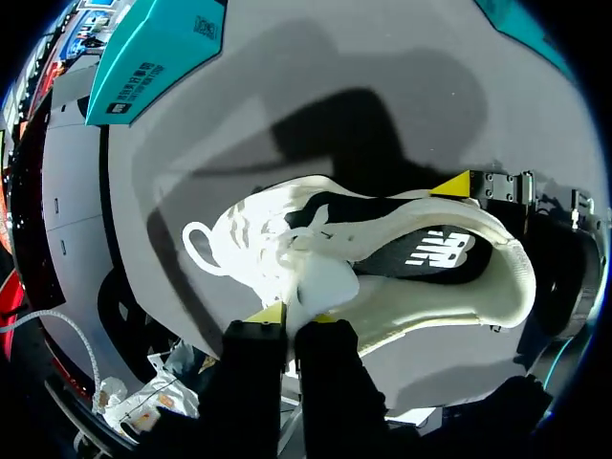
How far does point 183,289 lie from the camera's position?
36.5 centimetres

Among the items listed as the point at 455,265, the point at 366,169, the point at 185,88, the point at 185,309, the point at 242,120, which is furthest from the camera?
the point at 185,309

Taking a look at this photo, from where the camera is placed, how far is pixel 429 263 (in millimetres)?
137

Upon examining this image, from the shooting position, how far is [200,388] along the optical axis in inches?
30.37

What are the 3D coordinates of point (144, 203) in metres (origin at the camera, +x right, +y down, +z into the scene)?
(-0.348, -0.058, 0.358)

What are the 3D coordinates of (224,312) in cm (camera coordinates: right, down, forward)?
(-13.3, 14.8, 32.1)

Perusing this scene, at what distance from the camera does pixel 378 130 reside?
164 millimetres

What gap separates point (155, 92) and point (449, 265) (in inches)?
20.06

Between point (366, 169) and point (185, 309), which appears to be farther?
point (185, 309)

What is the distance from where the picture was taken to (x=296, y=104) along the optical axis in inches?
7.35

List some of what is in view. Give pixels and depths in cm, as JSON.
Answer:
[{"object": "dark insole", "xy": [435, 251], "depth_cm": 13.2}]

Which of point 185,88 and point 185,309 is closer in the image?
point 185,88

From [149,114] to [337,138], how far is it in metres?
0.41

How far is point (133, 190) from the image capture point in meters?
0.38

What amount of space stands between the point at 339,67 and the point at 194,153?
229 millimetres

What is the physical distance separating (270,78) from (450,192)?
0.723ft

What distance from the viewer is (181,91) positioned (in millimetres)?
244

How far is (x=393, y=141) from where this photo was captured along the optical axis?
6.35 inches
